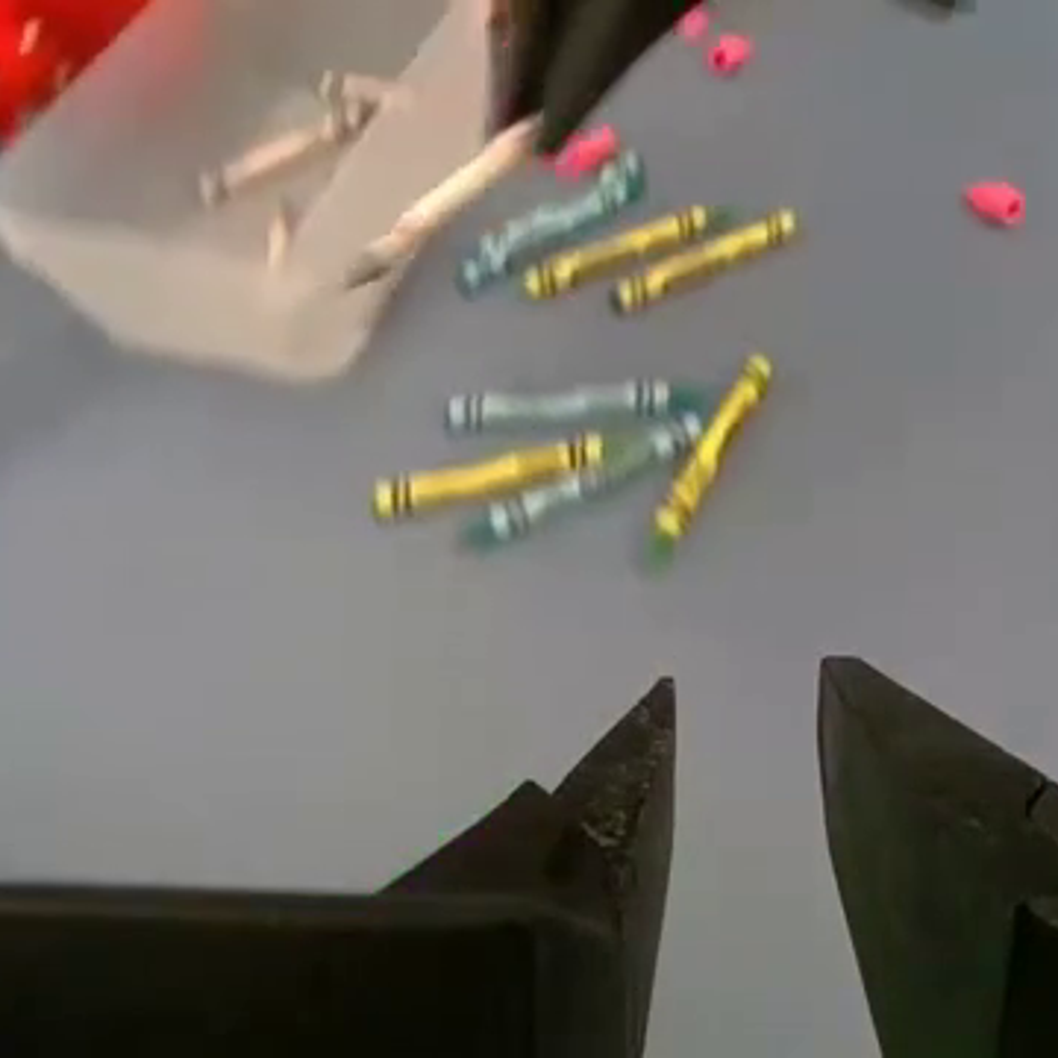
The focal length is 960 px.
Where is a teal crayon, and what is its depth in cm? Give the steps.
Location: (662, 442)
Opposite edges: (463, 543), (700, 419)
Size in pixels = √((700 − 463)² + (543 − 419)²) = 267 px
Physical size ≈ 9.1 cm
Depth = focal length × physical size ÷ size in pixels = 960 × 9.1 ÷ 267 = 32.7 cm
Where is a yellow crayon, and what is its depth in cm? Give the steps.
Location: (407, 495)
Opposite edges: (375, 503), (601, 450)
Size in pixels = √((601 − 375)² + (503 − 450)²) = 232 px
Physical size ≈ 7.7 cm
Depth = focal length × physical size ÷ size in pixels = 960 × 7.7 ÷ 232 = 31.9 cm
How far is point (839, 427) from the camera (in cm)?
32.6
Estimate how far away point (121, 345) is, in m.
0.369
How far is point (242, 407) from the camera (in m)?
0.349
